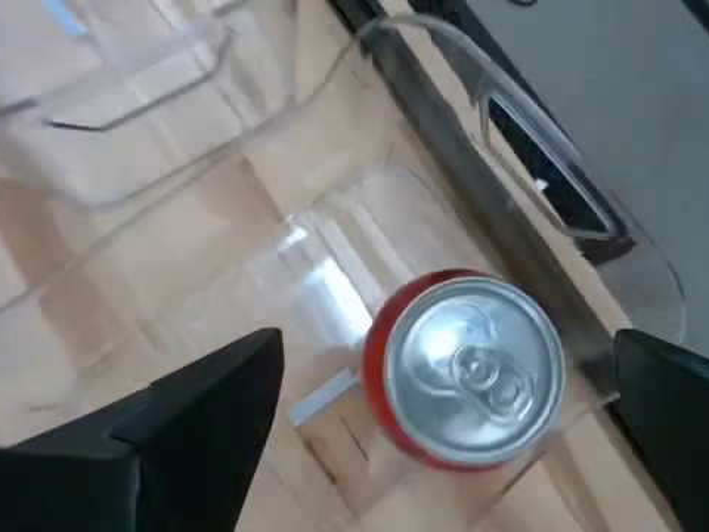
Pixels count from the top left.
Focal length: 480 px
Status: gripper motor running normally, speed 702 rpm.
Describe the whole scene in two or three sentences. A red can with a silver top stands in a clear plastic bin, seen from above. Black gripper fingers reach in from the left and right sides of the view. Light wood shows through the clear plastic, and there is a grey area in the upper right.
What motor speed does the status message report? 702 rpm
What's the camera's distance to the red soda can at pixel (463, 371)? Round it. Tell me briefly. About 5 in from the camera.
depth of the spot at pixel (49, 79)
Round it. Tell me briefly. 11 in or so.
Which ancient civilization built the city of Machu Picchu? The Inca civilization built Machu Picchu.
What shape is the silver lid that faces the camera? The silver lid is round.
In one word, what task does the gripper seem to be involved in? Grasping
